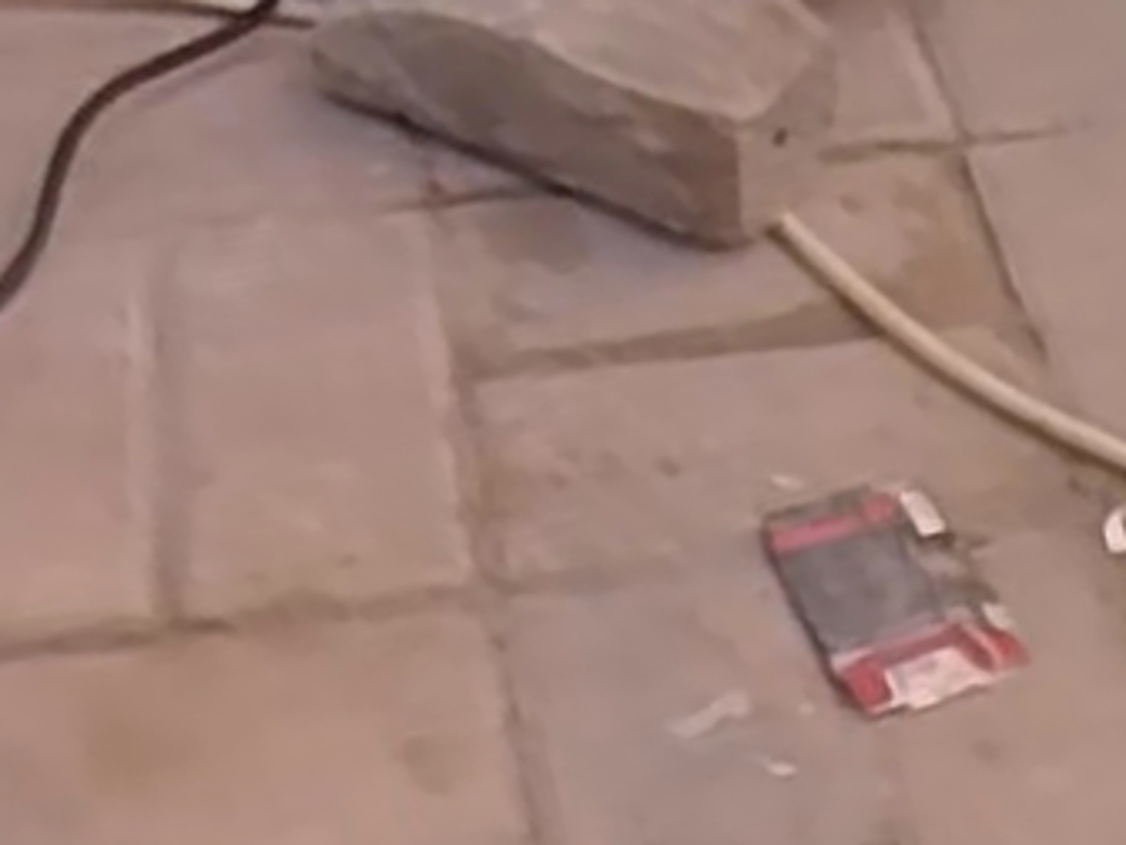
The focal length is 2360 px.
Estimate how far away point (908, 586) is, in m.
0.799
